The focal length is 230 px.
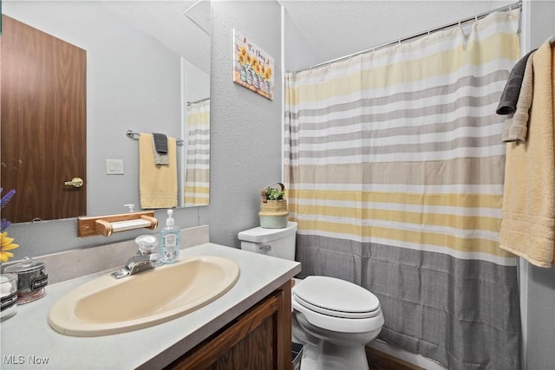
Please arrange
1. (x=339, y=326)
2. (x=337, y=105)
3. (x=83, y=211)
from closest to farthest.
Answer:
(x=83, y=211) → (x=339, y=326) → (x=337, y=105)

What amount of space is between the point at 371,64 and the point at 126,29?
1.28 m

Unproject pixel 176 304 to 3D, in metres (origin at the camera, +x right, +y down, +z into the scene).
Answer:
(-0.31, 0.37, 0.71)

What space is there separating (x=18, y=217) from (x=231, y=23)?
120cm

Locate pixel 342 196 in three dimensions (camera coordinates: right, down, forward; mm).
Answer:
(422, 74, 1499)

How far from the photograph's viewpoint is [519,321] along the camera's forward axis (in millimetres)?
1050

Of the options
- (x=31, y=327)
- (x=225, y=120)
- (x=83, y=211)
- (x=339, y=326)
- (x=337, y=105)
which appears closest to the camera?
(x=31, y=327)

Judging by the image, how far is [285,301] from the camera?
2.30 ft

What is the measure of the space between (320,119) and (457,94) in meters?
0.75

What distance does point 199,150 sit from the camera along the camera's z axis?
3.35ft

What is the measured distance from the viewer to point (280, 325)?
0.67 m

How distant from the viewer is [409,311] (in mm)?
1289

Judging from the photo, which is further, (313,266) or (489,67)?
(313,266)

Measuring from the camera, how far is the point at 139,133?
0.79 m

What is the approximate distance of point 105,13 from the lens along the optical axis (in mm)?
710

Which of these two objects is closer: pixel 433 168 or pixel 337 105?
pixel 433 168

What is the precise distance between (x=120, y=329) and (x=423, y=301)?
4.65 ft

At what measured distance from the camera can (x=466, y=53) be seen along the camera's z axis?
1.14 meters

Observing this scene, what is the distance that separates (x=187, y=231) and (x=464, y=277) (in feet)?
4.35

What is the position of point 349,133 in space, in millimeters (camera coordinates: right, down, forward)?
(459, -334, 1473)

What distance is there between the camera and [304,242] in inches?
64.6

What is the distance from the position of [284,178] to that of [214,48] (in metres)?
0.91

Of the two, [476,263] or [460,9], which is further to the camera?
[460,9]
